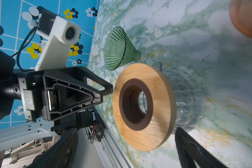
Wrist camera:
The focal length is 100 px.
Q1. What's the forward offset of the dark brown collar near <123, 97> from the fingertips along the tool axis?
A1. About 2.3 inches along the axis.

